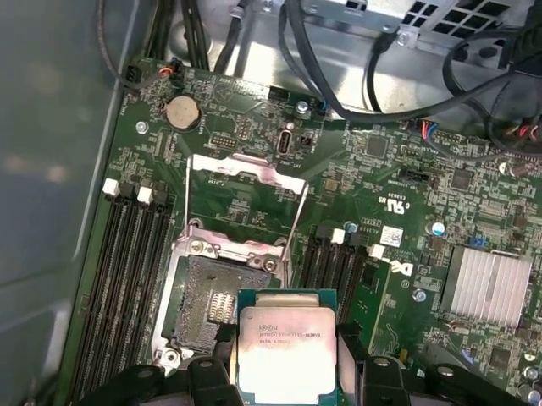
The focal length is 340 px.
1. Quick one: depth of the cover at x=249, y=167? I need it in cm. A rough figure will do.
21 centimetres
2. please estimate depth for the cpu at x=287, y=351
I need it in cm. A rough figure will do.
15 centimetres
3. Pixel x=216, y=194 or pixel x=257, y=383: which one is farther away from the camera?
pixel x=216, y=194
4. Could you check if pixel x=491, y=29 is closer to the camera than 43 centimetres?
yes
